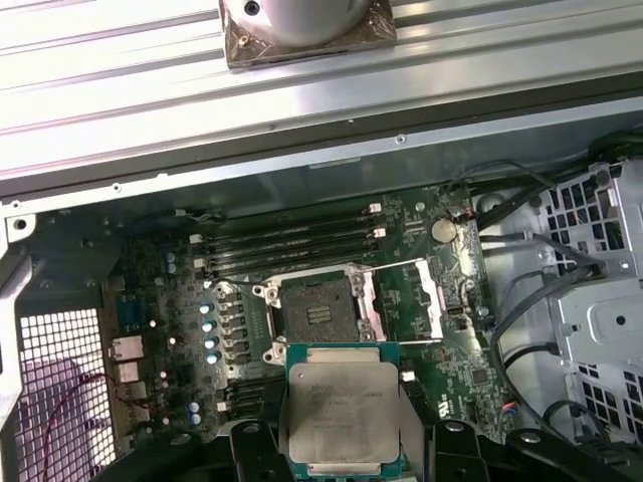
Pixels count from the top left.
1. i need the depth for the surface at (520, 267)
~34.4 centimetres.
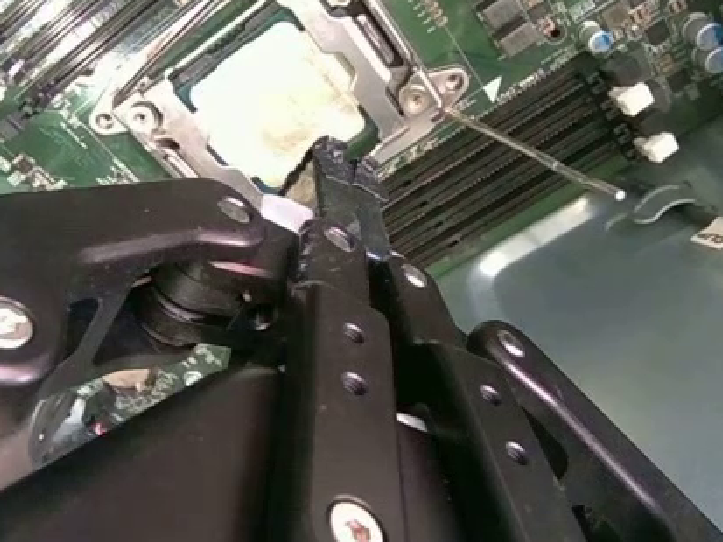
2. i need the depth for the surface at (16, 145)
~21.0 centimetres.
